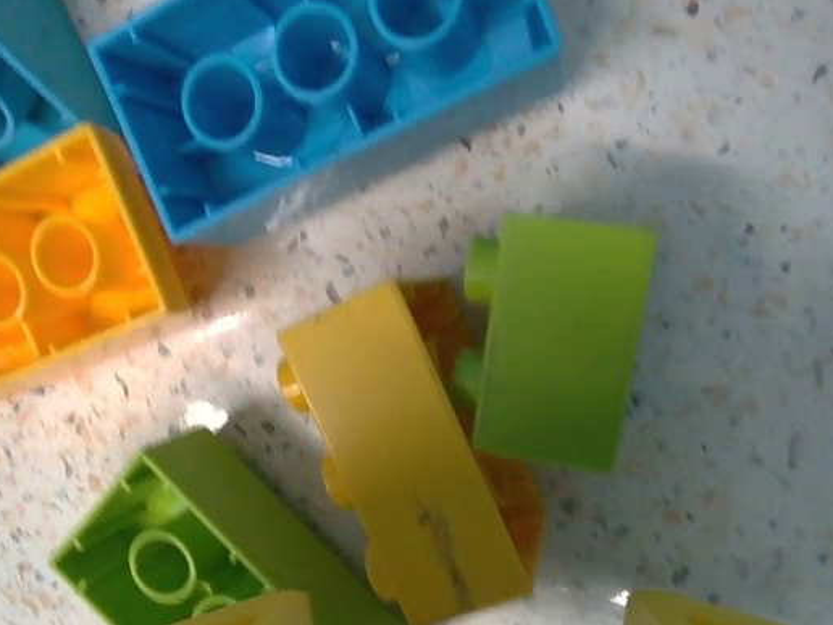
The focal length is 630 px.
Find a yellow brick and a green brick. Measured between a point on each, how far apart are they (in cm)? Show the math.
Yellow brick: at (399, 462), depth ~ 8.8 cm
Green brick: at (564, 341), depth ~ 8.0 cm
Gap in the image plane ~ 2.7 cm
Depth gap = 8.8 - 8.0 = 0.8 cm
Straight-line distance = sqrt(gap in the image plane**2 + depth gap**2) = sqrt(2.7**2 + 0.8**2) = 2.8 cm
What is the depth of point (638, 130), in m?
0.10
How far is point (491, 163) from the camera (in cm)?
10.8
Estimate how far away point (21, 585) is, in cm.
14.5
